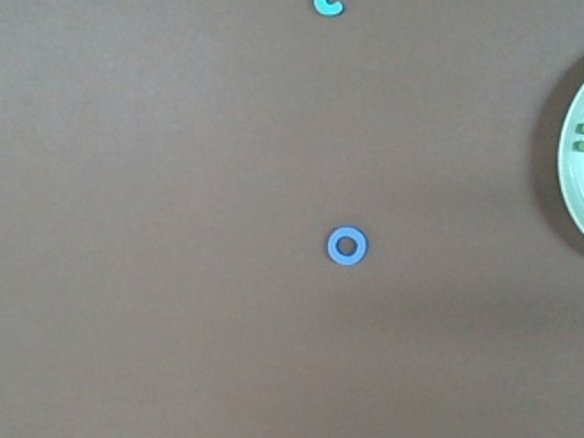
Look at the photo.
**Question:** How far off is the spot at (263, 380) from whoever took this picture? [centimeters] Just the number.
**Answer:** 61.5

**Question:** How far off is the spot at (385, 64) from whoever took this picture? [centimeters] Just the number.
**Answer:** 57.5

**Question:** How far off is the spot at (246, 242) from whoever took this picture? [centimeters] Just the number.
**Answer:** 59.7

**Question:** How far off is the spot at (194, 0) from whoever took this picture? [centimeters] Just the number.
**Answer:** 56.8

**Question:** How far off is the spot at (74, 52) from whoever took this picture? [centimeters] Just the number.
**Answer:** 57.4

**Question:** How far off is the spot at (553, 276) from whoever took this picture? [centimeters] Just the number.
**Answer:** 60.0

